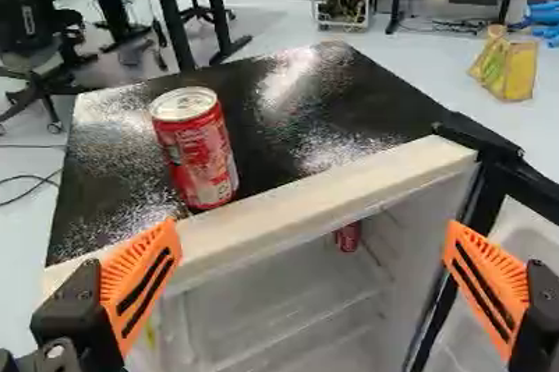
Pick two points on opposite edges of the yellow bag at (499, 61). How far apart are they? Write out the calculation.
Actual size: about 38.0 cm
Edge pixels: (481, 53), (534, 77)
Apparent size = sqrt((534 - 481)^2 + (77 - 53)^2) = 58 px
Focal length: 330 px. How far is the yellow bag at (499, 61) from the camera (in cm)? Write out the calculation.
Depth = focal length * actual size / apparent size = 330 * 38.0 / 58 = 216.2 cm
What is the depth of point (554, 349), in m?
0.108
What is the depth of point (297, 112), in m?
0.452
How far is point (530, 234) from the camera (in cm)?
34.5
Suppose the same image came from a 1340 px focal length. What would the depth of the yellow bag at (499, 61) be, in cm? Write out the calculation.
Depth = focal length * actual size / apparent size = 1340 * 38.0 / 58 = 877.9 cm
